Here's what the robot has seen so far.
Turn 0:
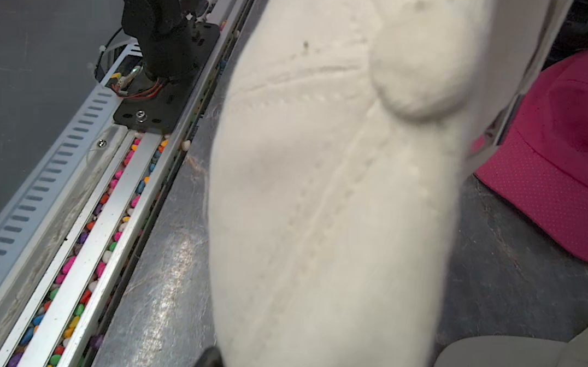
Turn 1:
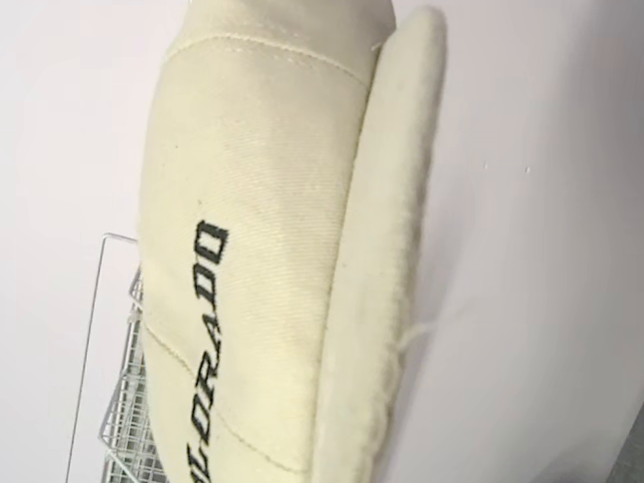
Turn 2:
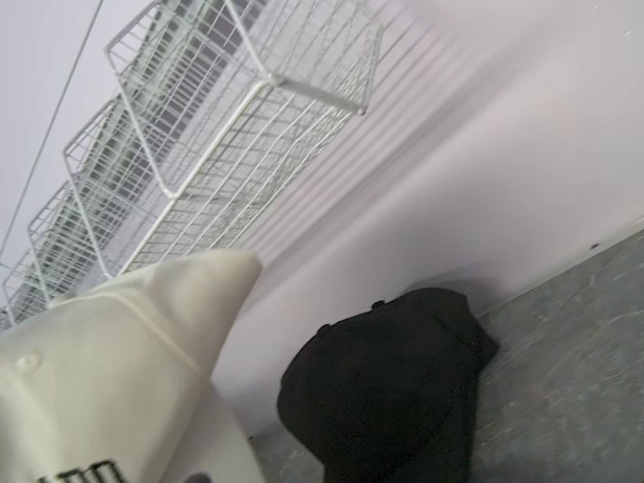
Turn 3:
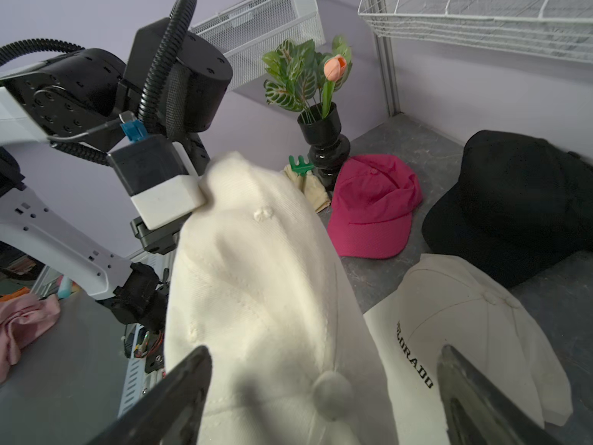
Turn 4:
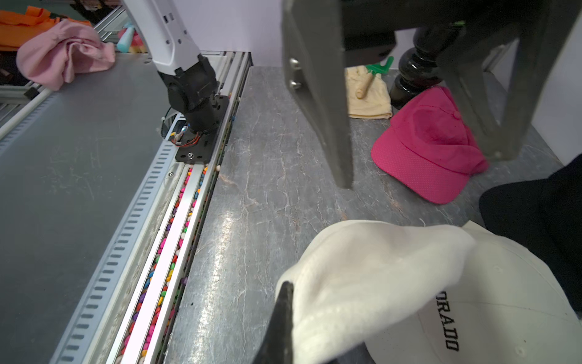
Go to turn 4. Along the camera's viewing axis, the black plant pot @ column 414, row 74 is 44.3 centimeters out.
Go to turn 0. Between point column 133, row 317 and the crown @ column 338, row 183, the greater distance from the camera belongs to point column 133, row 317.
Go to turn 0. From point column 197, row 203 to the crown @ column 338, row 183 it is 33.3 centimeters.
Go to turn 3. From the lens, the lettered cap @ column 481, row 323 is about 24.4 centimeters away.
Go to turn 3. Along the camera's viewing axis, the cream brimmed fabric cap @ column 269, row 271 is 11.6 centimeters out.
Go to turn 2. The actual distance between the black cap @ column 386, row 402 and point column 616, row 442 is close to 17.8 centimeters.
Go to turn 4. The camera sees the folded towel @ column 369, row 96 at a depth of 53.0 centimeters.
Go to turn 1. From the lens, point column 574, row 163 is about 47.7 centimeters away.
